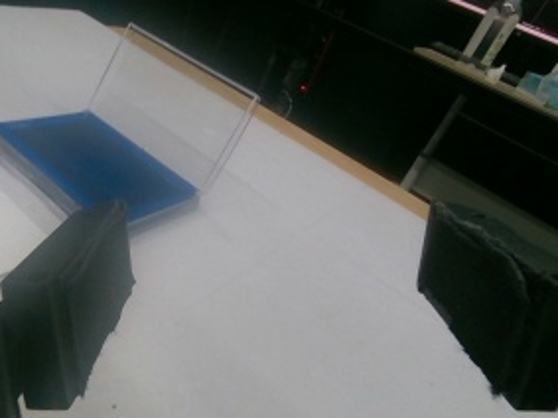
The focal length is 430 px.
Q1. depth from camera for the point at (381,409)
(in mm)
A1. 236 mm

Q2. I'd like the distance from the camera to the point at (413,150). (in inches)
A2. 69.0 in

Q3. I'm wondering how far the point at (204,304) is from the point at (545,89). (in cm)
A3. 123.4 cm

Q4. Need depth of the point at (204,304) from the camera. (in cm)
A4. 24.8 cm

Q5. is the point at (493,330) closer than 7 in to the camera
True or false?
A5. true

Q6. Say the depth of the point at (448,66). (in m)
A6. 1.236 m

